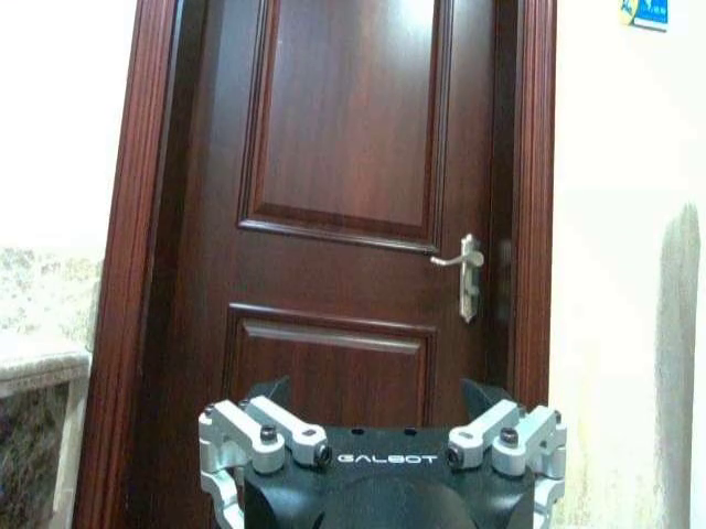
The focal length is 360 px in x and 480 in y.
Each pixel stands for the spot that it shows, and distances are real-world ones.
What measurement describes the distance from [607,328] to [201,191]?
2.862 ft

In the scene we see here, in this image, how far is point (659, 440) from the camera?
2.357 ft

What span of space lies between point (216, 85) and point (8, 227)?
421mm

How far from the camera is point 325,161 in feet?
2.629

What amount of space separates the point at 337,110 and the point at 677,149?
755 millimetres

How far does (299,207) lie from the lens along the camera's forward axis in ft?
2.579

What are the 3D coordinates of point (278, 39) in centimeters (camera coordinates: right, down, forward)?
(-18.0, -38.5, 81.0)

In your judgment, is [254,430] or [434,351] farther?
[434,351]

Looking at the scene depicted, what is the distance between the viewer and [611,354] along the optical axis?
0.724m

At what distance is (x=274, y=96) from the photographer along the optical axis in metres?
0.799

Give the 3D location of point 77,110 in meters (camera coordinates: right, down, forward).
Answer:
(-0.519, -0.215, 0.660)

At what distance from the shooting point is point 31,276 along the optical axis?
611 millimetres

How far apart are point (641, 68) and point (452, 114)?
1.366 feet

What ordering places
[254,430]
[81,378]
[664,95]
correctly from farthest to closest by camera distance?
[664,95] → [81,378] → [254,430]

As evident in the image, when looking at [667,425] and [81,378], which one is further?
[667,425]

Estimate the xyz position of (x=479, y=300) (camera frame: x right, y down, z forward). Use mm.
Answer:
(272, 58, 801)

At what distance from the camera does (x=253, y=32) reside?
804 millimetres

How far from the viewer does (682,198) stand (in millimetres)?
774

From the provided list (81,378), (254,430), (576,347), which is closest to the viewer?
(254,430)

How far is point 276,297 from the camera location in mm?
764

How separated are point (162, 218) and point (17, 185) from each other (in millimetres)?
238

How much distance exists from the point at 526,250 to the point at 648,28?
0.504 meters

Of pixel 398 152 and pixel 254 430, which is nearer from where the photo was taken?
pixel 254 430
